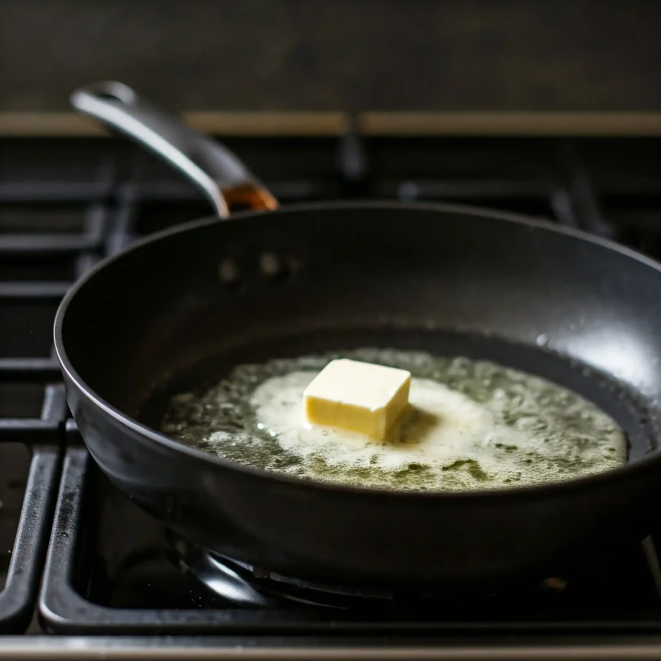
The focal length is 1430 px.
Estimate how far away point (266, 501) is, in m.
0.487
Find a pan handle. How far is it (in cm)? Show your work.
Location: (175, 146)
Opposite edges: (82, 87), (273, 208)
Size in the image = √((273 − 82)² + (208 − 87)²) = 226 px
Physical size ≈ 11.6 cm
Distance from the camera = focal length × physical size ÷ size in the image = 1430 × 11.6 ÷ 226 = 73.4 cm
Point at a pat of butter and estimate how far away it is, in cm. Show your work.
Location: (358, 396)
Opposite edges: (304, 397), (407, 395)
Size in the image = √((407 − 304)² + (397 − 395)²) = 103 px
Physical size ≈ 4.4 cm
Distance from the camera = focal length × physical size ÷ size in the image = 1430 × 4.4 ÷ 103 = 61.1 cm
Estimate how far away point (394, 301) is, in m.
0.753
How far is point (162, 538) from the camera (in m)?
0.580
